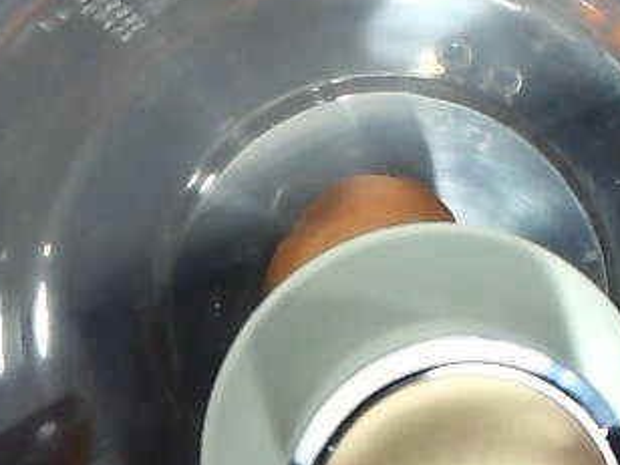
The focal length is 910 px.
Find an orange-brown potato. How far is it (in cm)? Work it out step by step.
Position in the image: (371, 202)
Edges: (277, 246), (428, 188)
Apparent size = sqrt((428 - 277)^2 + (246 - 188)^2) = 162 px
Actual size ≈ 4.3 cm
Distance = focal length * actual size / apparent size = 910 * 4.3 / 162 = 24.2 cm
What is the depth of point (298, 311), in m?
0.130
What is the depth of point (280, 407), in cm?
12.4
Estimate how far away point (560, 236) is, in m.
0.278
